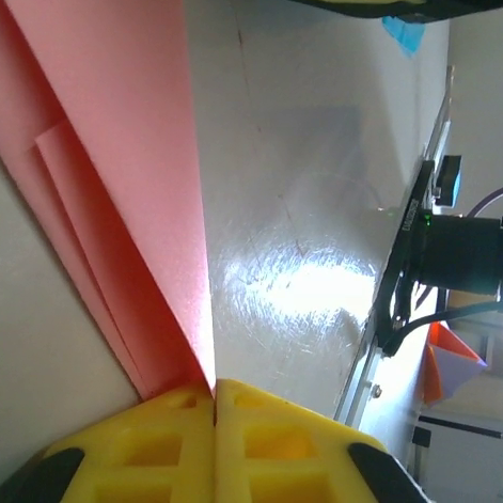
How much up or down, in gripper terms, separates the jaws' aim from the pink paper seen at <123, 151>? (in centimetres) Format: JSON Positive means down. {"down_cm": -5.6}
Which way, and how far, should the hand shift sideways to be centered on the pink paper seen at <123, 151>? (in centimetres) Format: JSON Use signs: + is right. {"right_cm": -1.6}
